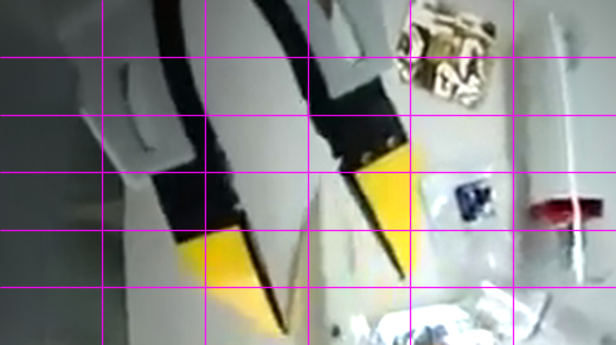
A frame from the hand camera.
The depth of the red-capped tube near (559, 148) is 10.5 inches.
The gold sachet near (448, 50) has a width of 2.6 inches.
